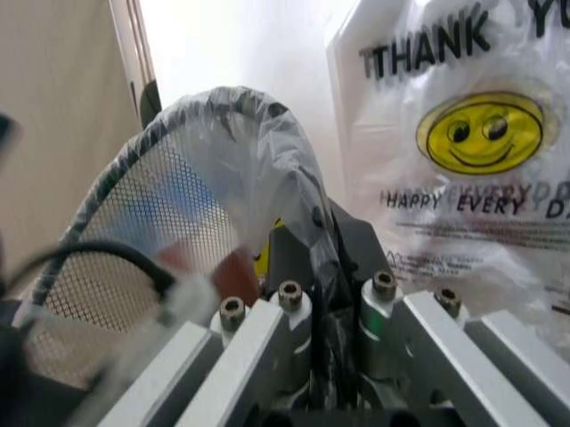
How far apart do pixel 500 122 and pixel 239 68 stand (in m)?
0.461

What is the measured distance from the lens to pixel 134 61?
2277 millimetres

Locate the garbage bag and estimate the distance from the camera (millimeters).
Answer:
(258, 147), 141 millimeters

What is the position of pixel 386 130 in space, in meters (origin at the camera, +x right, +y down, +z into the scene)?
(0.139, -0.087, 0.388)

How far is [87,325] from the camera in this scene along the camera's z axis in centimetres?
20.0

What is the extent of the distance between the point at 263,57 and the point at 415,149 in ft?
1.043

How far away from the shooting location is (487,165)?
12.49 inches

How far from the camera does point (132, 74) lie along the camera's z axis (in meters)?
2.274

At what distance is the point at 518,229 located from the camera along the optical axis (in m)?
0.304

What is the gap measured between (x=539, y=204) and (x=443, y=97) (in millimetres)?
128

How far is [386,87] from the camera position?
0.379 metres

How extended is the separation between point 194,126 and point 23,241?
2.020 meters

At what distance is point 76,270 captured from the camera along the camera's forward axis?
7.75 inches

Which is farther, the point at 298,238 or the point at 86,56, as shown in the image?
the point at 86,56

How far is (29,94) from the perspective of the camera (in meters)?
1.679

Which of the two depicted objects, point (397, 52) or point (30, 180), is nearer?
point (397, 52)

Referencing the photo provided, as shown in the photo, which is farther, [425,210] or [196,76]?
[196,76]

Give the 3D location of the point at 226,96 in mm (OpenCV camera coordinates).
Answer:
(-31, -48, 155)
